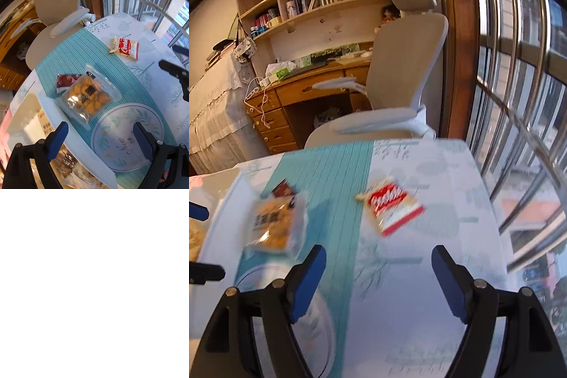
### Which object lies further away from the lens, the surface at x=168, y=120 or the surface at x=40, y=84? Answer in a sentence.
That would be the surface at x=40, y=84.

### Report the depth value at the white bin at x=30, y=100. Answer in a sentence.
It's about 18.0 centimeters away.

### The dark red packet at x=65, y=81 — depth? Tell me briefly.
Maybe 22.5 centimeters.

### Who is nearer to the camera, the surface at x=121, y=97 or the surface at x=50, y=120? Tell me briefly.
Going with the surface at x=50, y=120.

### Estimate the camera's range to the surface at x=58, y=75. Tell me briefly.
Approximately 23.2 centimeters.

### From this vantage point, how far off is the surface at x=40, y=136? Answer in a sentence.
It's roughly 23.7 centimeters from the lens.

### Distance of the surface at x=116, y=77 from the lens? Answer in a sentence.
Its depth is about 22.6 centimeters.

